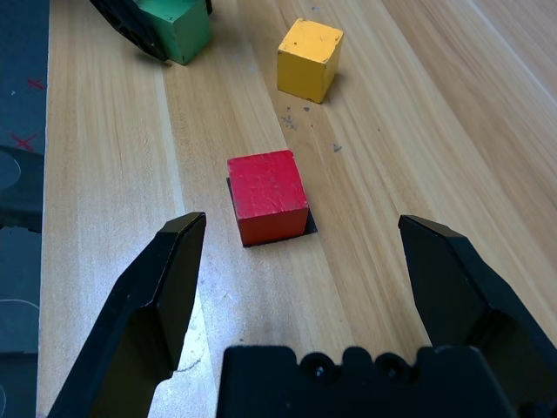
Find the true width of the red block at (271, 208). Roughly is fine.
4cm
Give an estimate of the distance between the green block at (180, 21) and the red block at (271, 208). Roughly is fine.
17cm
